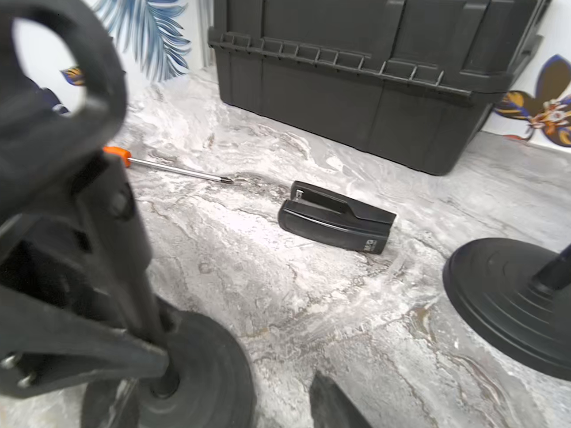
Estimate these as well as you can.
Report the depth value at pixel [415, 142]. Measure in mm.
404 mm
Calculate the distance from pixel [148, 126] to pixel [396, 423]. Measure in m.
0.498 m
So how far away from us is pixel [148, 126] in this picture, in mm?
487 mm
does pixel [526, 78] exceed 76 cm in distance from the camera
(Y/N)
N
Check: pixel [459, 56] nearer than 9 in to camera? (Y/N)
N
